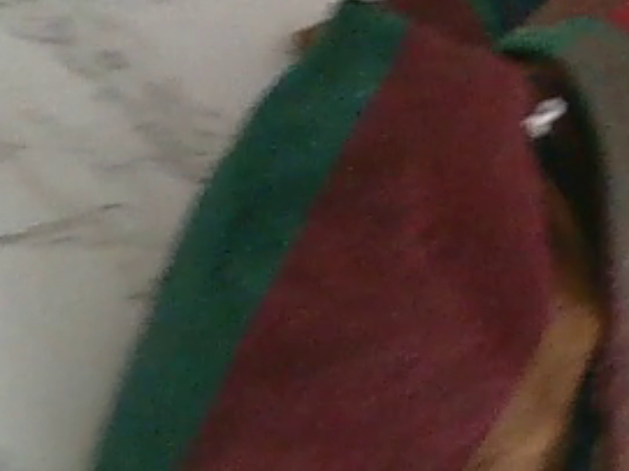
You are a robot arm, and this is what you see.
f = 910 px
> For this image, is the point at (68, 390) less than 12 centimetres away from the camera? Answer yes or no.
no
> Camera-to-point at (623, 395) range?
13.1 centimetres
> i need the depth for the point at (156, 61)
18.6 centimetres
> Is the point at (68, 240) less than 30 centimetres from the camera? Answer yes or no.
yes
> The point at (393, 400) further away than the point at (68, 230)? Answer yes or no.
no
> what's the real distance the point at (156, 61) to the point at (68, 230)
3.8 centimetres
